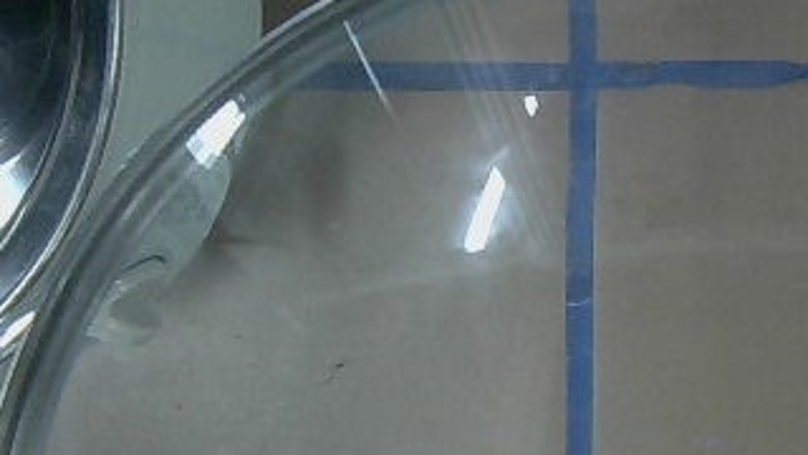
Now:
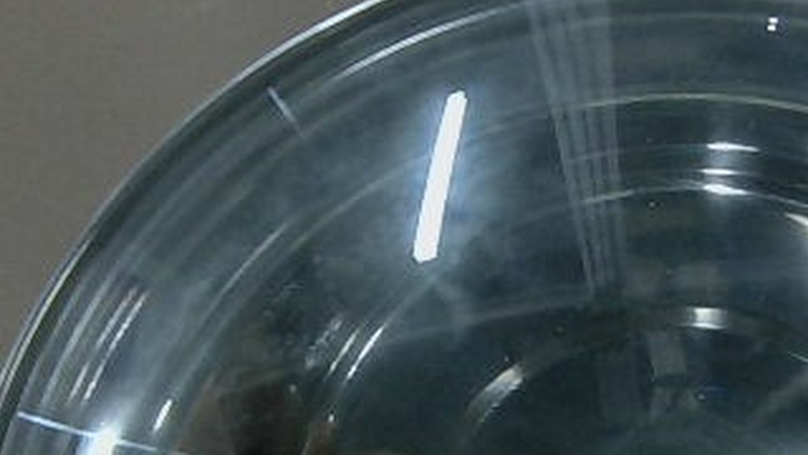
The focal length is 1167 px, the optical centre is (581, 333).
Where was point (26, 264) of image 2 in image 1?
out of view
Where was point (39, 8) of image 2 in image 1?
out of view
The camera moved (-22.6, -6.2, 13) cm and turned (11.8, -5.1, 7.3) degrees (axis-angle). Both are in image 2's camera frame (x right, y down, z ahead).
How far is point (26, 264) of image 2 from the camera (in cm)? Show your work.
Match in image 1: out of view, so can't triangulate
Estimated depth ≈ 34.3 cm
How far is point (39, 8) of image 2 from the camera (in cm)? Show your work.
Match in image 1: out of view, so can't triangulate
Estimated depth ≈ 33.9 cm
